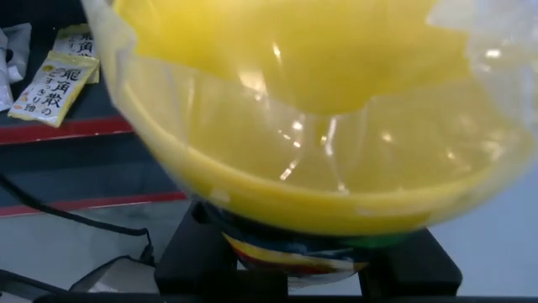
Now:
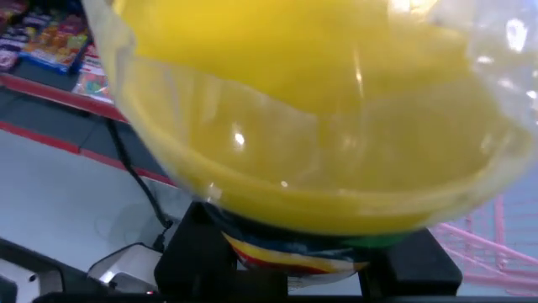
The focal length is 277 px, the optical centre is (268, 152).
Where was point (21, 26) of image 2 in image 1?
out of view
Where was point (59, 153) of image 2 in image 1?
out of view
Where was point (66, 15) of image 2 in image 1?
out of view
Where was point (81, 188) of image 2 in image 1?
out of view
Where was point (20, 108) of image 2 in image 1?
out of view
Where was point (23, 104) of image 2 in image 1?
out of view
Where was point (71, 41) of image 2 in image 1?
out of view
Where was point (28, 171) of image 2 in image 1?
out of view
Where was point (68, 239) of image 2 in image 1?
out of view
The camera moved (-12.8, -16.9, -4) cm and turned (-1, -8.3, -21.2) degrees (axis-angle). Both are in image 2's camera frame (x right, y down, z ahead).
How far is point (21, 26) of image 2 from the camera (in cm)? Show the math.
Match in image 1: out of view, so can't triangulate
Depth by eye ≈ 83.6 cm
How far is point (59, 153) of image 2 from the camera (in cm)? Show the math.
Match in image 1: out of view, so can't triangulate
Depth by eye ≈ 119.0 cm
